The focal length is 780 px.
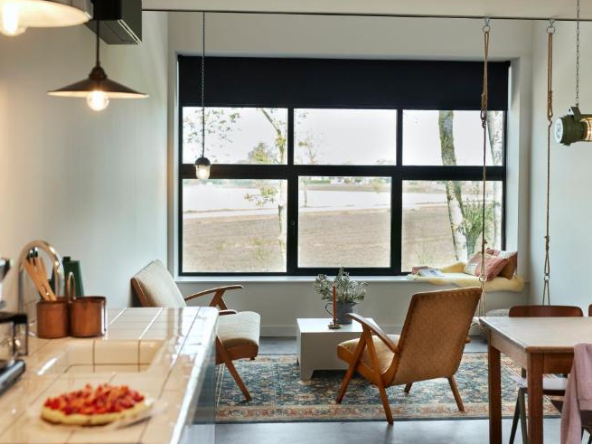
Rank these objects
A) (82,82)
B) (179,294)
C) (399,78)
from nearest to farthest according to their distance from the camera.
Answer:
(82,82), (179,294), (399,78)

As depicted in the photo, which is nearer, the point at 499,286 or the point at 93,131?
the point at 93,131

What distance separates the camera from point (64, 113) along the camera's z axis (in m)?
3.82

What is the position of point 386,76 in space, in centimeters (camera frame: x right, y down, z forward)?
(92, -148, 788)

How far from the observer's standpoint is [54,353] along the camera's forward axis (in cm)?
280

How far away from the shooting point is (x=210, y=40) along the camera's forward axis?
761cm

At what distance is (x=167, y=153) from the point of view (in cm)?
772

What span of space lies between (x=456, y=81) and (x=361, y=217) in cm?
170

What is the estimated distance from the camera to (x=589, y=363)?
347 cm

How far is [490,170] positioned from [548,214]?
1.39 m

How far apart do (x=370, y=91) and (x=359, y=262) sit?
1754 millimetres

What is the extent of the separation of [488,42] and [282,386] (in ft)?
13.2

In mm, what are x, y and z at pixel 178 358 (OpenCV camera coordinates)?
(-397, 462, 2691)

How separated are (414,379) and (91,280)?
2.16 meters

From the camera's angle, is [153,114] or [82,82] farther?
[153,114]

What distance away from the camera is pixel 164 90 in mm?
7445

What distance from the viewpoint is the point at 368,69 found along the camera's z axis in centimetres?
789

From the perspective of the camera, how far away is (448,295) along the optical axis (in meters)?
5.02

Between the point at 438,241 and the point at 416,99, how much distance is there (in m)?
1.48

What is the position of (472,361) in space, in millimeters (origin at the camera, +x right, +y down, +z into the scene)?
(1518, 1198, 6705)

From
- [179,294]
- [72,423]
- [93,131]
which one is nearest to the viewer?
[72,423]

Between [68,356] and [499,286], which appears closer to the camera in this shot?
[68,356]

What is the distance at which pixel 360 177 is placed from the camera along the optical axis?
26.3 feet
